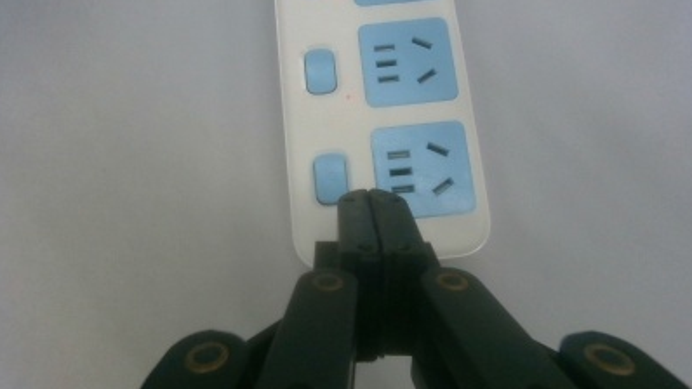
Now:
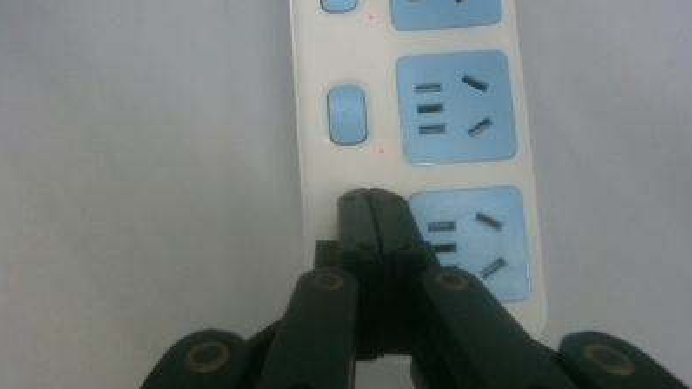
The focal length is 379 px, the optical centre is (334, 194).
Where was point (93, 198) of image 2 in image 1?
[110, 159]
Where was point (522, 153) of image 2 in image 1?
[462, 95]
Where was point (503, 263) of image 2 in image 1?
[451, 182]
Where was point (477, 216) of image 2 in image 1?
[428, 145]
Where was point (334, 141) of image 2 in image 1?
[310, 92]
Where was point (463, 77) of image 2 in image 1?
[412, 39]
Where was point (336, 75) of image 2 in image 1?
[311, 41]
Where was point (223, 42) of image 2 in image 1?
[221, 30]
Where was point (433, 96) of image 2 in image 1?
[389, 54]
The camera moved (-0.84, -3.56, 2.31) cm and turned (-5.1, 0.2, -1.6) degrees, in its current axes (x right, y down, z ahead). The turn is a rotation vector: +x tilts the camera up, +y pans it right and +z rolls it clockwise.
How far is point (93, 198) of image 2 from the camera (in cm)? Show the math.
In image 1: (110, 159)
Lens distortion: small
Corrected for the turn = (110, 159) rotated by (5.1, -0.2, 1.6) degrees = (107, 118)
Shift in y = 118 - 198 = -80 px
Pixels from centre = 118 - 194 = -76 px
Depth = (focal length * move down - pixels from centre * move ahead) / shift = (379 * (-3.56) - (-76) * 2.31) / (-80) = (-1349.24 - (-175.56)) / (-80) = -1173.68 / (-80) = 14.7 cm
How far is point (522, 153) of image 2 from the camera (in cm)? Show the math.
In image 1: (462, 95)
Lens distortion: small
Corrected for the turn = (462, 95) rotated by (5.1, -0.2, 1.6) degrees = (467, 62)
Shift in y = 62 - 153 = -91 px
Pixels from centre = 62 - 194 = -132 px
Depth = (focal length * move down - pixels from centre * move ahead) / shift = (379 * (-3.56) - (-132) * 2.31) / (-91) = (-1349.24 - (-304.92)) / (-91) = -1044.32 / (-91) = 11.5 cm
